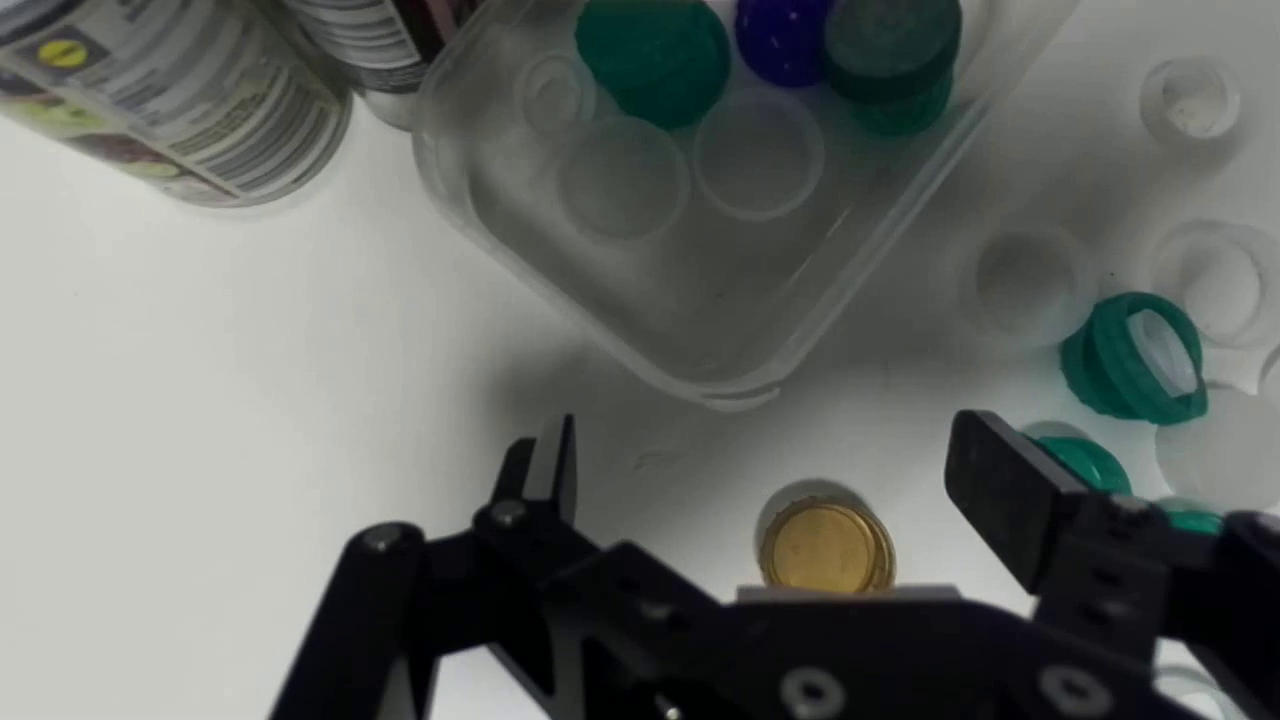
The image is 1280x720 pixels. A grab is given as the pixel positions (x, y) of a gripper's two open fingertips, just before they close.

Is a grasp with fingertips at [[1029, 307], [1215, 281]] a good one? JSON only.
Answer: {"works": false, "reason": "slips"}

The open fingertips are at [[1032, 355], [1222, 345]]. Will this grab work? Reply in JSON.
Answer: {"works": true}

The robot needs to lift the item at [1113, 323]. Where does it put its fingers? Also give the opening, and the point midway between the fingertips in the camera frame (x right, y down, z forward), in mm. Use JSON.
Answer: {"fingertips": [[1047, 358], [1208, 364]], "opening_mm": 53, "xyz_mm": [158, 1, 217]}

